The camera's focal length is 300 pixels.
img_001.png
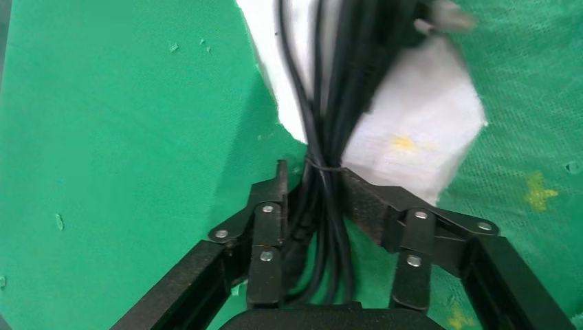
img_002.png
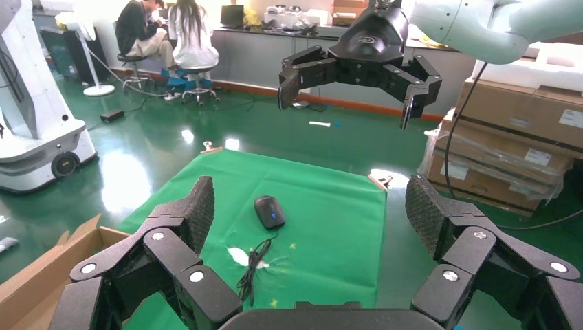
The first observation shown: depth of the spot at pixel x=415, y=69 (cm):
14.8
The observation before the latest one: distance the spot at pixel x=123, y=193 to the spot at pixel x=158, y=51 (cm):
11.4
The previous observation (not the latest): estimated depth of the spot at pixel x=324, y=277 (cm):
17.4
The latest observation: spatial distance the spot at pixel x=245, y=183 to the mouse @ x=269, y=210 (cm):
17.3
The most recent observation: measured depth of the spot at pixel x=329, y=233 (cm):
73.6
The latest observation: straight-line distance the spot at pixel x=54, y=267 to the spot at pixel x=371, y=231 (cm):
68.7
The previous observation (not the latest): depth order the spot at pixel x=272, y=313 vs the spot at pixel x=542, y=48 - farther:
spot at pixel x=542, y=48
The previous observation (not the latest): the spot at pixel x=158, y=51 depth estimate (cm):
20.5
